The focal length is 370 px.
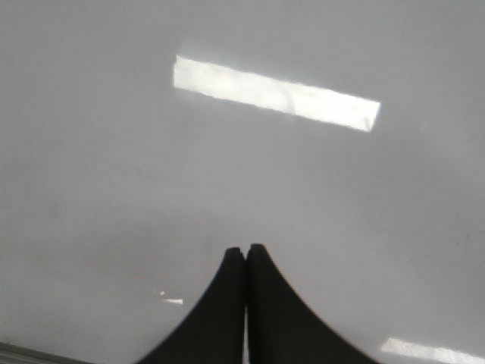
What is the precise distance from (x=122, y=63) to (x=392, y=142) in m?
0.16

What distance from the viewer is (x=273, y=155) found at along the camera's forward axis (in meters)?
0.20

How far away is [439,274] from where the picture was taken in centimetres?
19.5

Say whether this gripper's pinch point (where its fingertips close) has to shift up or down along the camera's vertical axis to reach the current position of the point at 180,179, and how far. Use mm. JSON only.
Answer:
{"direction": "up", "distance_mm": 29}

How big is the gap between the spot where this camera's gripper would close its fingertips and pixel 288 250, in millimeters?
77

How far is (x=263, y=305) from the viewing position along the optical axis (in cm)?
8.0

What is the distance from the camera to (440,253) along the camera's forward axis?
0.647 feet

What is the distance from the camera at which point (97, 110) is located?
19.9 cm

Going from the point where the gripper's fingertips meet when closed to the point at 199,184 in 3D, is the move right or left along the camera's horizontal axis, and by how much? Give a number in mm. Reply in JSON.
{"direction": "left", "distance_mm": 25}

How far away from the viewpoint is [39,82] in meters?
0.20

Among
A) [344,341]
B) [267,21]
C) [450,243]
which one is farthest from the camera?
[267,21]

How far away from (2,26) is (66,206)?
11.0 centimetres

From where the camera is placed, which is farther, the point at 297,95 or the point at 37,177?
the point at 297,95

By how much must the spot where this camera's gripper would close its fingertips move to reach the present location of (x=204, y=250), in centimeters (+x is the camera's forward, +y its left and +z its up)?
(7.1, 2.1, -0.7)

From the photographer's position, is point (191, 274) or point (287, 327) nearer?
point (287, 327)

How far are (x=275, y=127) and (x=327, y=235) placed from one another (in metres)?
0.06

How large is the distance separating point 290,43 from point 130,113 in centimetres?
9.9

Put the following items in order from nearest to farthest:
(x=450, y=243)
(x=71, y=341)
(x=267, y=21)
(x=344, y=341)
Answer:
(x=344, y=341) < (x=71, y=341) < (x=450, y=243) < (x=267, y=21)

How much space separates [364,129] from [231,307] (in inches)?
6.13

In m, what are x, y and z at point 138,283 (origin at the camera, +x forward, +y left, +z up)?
(0.184, 0.053, -0.054)

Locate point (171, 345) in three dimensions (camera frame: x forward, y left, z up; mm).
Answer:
(66, 13, -30)

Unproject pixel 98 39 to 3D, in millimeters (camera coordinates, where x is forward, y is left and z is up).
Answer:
(208, 82, 75)

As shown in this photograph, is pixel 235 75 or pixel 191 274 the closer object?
pixel 191 274

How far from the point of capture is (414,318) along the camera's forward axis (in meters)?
0.19

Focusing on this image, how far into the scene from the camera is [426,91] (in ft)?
0.71

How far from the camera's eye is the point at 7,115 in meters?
0.20

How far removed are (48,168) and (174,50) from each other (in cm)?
9.2
